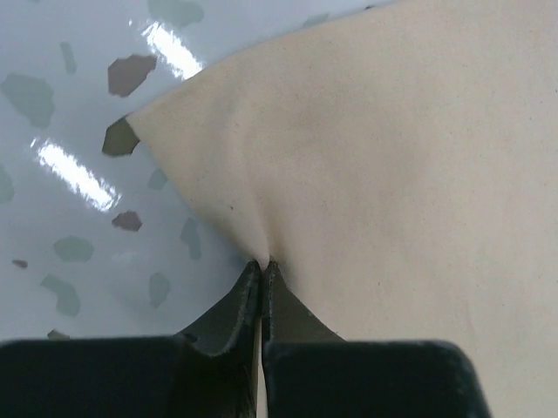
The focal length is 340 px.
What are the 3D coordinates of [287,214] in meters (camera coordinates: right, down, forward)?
(0.001, 0.001, 0.144)

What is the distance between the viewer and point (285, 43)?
133 millimetres

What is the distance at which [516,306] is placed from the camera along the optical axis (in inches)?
7.08

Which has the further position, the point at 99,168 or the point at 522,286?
the point at 522,286

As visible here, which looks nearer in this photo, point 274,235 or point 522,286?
point 274,235

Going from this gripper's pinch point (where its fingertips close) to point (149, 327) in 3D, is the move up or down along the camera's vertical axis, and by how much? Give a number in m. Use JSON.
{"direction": "down", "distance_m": 0.025}

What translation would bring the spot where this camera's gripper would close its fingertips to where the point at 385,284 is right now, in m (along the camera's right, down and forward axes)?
(0.056, 0.010, 0.012)

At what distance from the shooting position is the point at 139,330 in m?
0.144

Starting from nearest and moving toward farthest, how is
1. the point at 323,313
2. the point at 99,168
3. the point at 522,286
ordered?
the point at 99,168 → the point at 323,313 → the point at 522,286

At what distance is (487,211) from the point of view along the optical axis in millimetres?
164

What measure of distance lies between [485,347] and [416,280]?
0.062m

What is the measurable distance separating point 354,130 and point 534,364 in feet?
0.563

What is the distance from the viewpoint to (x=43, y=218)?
0.129m

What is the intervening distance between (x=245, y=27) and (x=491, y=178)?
0.131 meters

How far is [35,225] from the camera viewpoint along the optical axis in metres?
0.129

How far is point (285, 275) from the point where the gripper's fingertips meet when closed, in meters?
0.009

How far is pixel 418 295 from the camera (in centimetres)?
16.5

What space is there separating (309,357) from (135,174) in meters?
0.121

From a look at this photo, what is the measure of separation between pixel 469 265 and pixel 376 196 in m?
0.064

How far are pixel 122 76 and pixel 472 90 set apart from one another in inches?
5.80

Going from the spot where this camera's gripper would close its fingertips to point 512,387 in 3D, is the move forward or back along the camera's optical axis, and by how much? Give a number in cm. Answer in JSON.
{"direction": "forward", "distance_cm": 4.2}

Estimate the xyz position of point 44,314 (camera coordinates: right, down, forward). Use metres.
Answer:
(-0.096, 0.041, 0.135)

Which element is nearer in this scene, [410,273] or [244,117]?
[244,117]

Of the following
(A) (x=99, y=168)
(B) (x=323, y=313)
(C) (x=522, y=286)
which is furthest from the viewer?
(C) (x=522, y=286)

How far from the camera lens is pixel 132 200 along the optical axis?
0.134m

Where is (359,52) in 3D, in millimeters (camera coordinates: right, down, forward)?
(31, -65, 138)

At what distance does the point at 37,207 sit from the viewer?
0.419 feet
